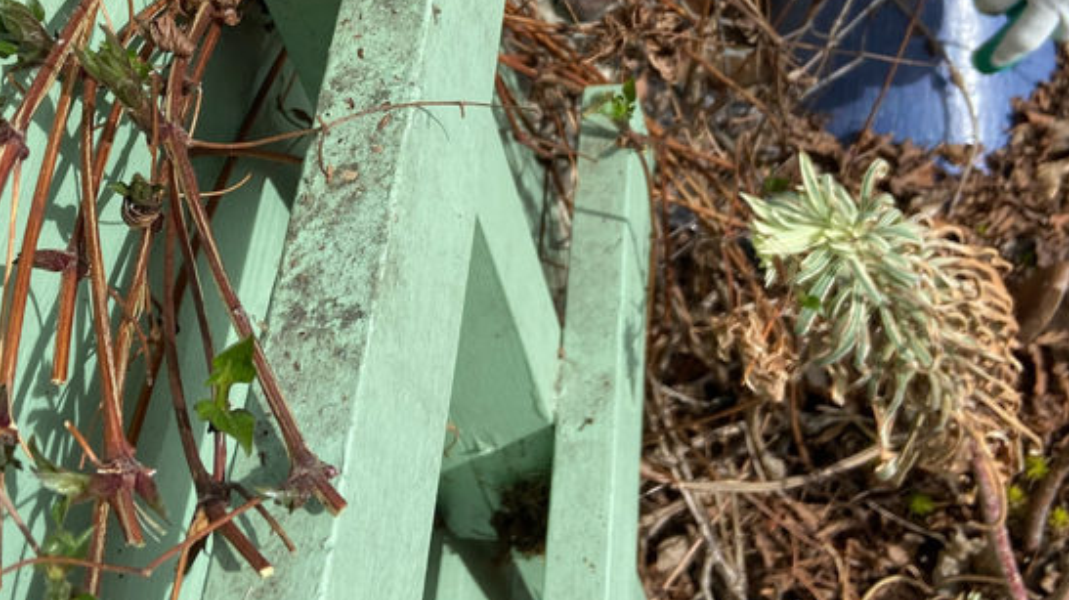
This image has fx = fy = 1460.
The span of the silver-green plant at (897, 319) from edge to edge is 13.4 centimeters.
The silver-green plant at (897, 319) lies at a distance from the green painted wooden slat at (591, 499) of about 25.7 centimeters.
